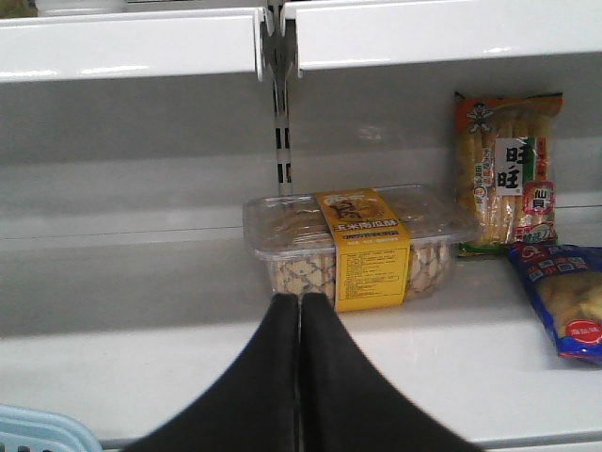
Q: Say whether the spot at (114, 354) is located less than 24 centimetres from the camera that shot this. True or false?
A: false
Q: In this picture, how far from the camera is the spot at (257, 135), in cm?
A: 61.2 centimetres
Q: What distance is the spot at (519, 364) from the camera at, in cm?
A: 40.2 centimetres
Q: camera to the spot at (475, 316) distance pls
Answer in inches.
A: 18.4 inches
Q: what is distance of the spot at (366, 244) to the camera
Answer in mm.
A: 437 millimetres
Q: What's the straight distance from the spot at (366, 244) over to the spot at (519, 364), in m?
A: 0.165 metres
